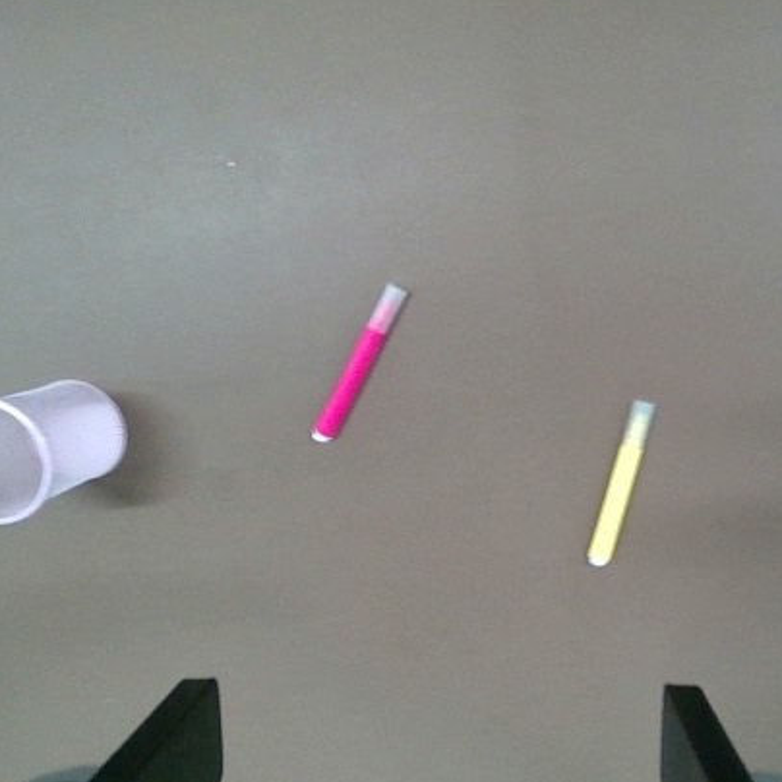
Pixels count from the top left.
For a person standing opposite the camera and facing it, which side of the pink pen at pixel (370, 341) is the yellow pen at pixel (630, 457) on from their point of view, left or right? left
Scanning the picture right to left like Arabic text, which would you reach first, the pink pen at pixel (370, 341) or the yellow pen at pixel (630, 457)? the yellow pen
